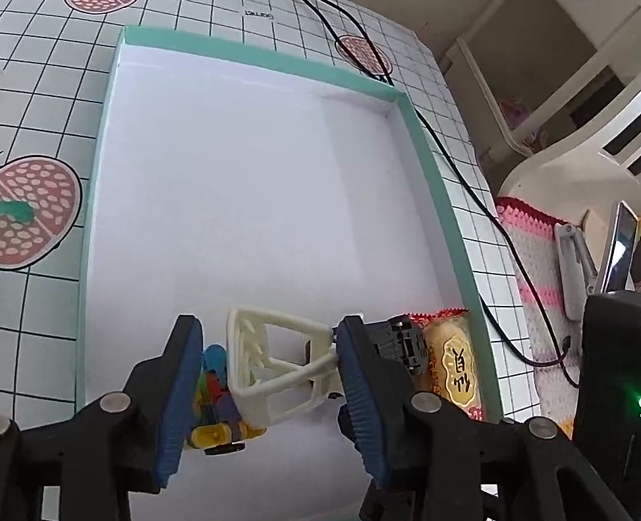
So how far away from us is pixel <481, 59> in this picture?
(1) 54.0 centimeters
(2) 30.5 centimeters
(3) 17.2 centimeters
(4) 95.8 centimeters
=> 1
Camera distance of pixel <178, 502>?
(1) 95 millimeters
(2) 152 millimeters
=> 2
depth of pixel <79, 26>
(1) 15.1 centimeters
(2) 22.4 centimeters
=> 2
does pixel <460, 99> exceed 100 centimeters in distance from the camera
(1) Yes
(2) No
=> 2
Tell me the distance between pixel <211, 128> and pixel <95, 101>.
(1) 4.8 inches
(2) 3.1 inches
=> 2
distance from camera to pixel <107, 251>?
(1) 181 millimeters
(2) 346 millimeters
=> 1
